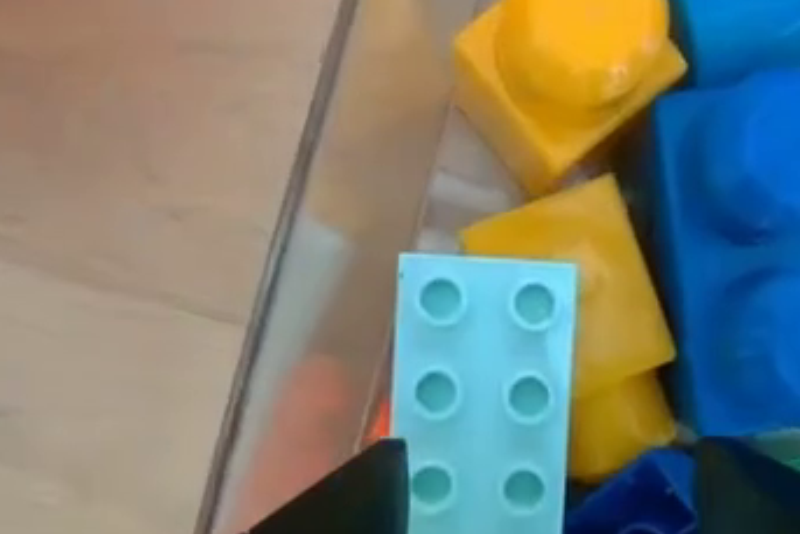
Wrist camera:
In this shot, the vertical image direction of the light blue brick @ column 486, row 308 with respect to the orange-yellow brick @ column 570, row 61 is down.
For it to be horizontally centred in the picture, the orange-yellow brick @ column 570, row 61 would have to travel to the left.
